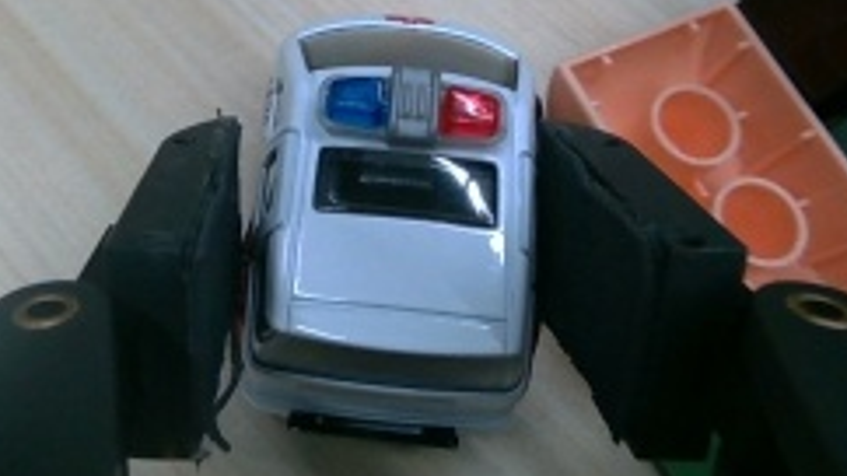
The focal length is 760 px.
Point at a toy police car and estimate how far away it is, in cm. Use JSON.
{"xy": [390, 218], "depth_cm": 7.9}
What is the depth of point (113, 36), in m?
0.139
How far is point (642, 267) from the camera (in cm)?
6.8
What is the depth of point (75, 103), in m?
0.133
